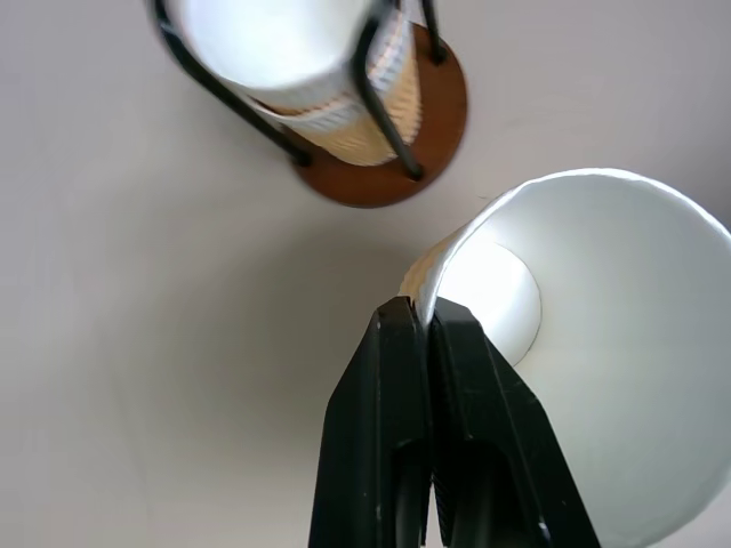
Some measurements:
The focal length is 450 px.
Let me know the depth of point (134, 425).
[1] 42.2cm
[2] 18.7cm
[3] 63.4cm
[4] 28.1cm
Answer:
4
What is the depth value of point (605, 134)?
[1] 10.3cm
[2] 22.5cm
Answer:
2
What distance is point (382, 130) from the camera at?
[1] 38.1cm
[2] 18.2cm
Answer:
2
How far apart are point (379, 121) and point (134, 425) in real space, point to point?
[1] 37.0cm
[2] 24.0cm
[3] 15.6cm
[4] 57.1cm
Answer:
2
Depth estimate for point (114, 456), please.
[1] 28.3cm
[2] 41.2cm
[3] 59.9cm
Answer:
1
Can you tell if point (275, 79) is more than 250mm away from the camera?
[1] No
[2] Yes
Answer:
1
